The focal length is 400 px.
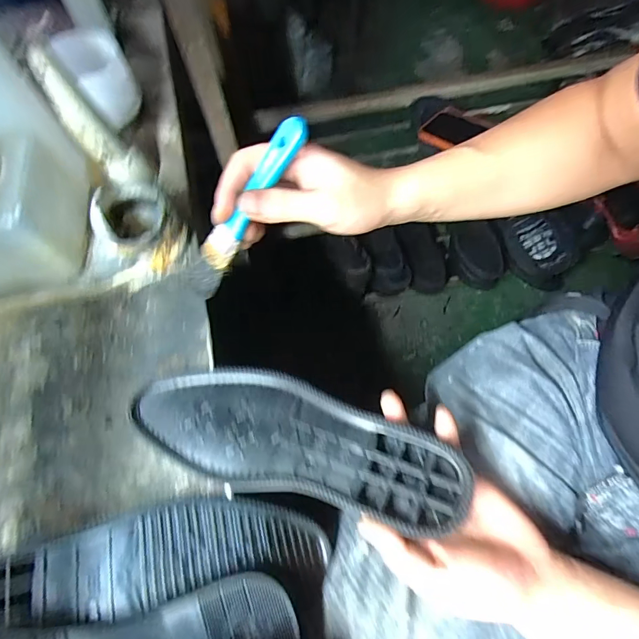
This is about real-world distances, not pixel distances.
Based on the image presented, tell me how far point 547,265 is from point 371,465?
90.9 cm

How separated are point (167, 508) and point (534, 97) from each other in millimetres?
995

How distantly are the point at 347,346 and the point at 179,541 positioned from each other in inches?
33.21

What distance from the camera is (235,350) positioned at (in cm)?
105.6

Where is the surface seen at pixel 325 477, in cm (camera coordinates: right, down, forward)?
(0.5, 12.0, 30.2)

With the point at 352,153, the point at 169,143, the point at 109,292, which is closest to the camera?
the point at 109,292

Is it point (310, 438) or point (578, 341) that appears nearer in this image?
point (310, 438)

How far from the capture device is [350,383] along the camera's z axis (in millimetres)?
1107

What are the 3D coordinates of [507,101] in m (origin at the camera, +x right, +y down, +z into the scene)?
(0.396, -0.460, 0.841)

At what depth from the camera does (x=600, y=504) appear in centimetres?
35.2

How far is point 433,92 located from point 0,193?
2.687 feet

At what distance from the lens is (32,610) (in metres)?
0.278

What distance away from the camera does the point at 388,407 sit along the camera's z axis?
1.048 ft

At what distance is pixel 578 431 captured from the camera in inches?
14.19

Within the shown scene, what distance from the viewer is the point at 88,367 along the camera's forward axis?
37.2 cm

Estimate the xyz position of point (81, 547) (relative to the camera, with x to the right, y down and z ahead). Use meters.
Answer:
(-0.171, 0.164, 0.287)

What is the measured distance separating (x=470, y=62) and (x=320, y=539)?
1952 mm

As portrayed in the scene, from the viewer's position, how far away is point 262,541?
30.9cm

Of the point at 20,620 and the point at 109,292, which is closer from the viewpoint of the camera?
the point at 20,620

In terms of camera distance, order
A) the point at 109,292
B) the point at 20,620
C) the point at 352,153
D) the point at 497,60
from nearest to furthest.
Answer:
the point at 20,620 → the point at 109,292 → the point at 352,153 → the point at 497,60

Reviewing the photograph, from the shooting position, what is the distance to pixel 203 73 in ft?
1.378

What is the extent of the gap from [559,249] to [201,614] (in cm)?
104.0

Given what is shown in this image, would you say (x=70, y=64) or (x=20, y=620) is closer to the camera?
(x=20, y=620)
